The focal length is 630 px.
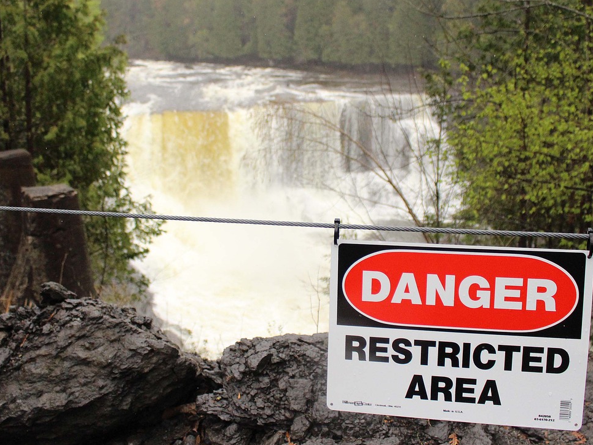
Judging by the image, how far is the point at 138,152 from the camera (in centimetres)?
1785

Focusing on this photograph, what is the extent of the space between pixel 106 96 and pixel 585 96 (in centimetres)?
755

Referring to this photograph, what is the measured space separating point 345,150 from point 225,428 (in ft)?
46.1

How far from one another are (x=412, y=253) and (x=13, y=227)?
6229 mm

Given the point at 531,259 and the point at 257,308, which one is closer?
the point at 531,259

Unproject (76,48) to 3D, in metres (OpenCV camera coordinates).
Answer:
(-3.32, -2.63, 9.46)

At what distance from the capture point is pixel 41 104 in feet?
31.5

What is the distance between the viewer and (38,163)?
32.5 ft

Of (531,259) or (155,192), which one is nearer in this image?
(531,259)

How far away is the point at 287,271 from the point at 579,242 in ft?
24.9

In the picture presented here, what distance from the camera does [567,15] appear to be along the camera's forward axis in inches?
351

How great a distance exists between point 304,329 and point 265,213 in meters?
6.69

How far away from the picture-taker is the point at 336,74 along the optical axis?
23.5 meters

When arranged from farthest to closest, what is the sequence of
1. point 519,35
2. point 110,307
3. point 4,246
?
1. point 519,35
2. point 4,246
3. point 110,307

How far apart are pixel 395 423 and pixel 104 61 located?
28.6 ft

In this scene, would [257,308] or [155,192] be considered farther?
[155,192]

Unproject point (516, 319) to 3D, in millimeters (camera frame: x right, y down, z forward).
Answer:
(730, 321, 2086)

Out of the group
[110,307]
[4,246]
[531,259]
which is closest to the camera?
[531,259]

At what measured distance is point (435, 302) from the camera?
2121 millimetres

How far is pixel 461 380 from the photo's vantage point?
2.15 metres

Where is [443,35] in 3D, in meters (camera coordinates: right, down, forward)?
(2.51, -3.18, 10.59)

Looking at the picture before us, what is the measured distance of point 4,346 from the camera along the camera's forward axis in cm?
292

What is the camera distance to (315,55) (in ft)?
82.6
